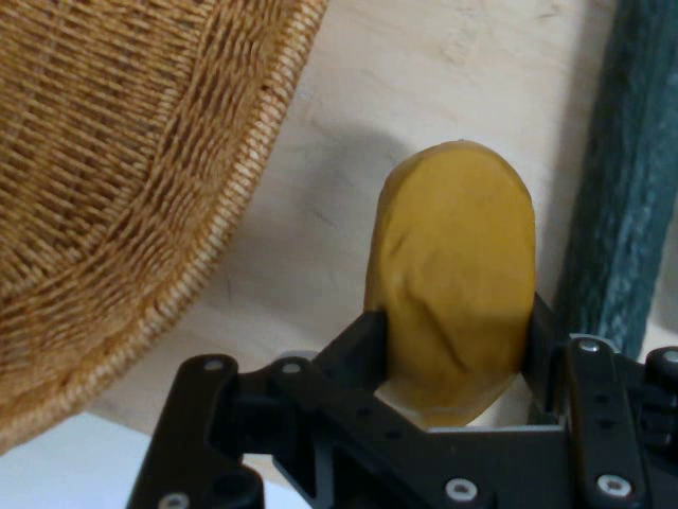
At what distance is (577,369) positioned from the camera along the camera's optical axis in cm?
13.2

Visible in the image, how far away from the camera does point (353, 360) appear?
156 millimetres

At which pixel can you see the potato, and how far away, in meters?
(456, 286), 0.173 meters

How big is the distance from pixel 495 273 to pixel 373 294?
0.113ft

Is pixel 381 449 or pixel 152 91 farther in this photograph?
pixel 152 91

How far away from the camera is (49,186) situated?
249 millimetres

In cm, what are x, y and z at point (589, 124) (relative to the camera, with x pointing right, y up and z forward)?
(10.3, 5.3, 26.6)

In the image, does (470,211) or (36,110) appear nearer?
(470,211)

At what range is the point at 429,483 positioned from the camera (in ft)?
0.311

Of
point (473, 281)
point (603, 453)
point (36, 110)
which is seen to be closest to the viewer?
point (603, 453)

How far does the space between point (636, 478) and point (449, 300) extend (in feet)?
0.266

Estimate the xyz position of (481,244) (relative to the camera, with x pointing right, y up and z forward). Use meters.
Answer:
(0.039, 0.003, 0.175)

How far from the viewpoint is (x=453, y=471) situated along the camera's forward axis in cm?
9.7

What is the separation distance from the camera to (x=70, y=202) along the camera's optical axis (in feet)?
0.822

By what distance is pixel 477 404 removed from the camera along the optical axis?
0.599 feet

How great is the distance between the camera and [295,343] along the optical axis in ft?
0.847

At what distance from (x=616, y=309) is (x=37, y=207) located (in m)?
0.223
